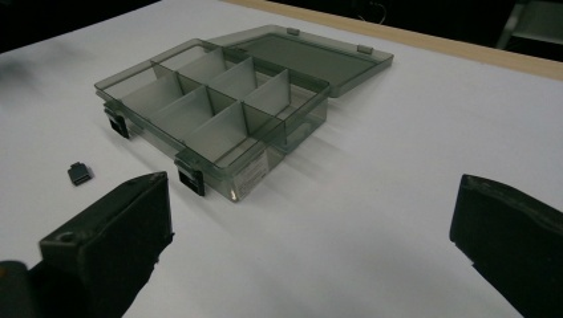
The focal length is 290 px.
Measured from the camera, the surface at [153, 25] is 50.4 cm away.
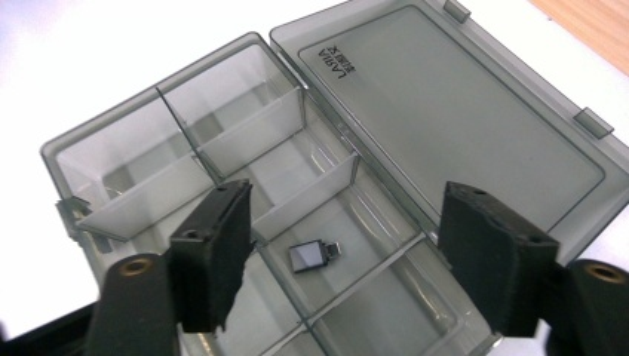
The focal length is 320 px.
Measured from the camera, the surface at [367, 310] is 16.6 cm away.
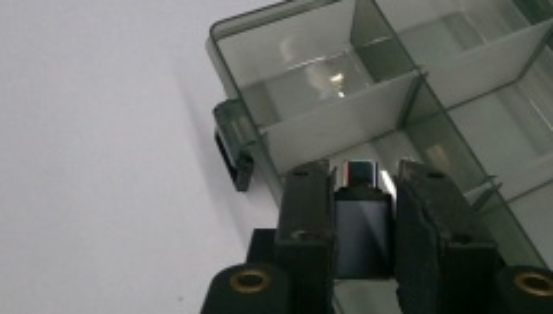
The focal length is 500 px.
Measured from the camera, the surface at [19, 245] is 19.7 cm away.
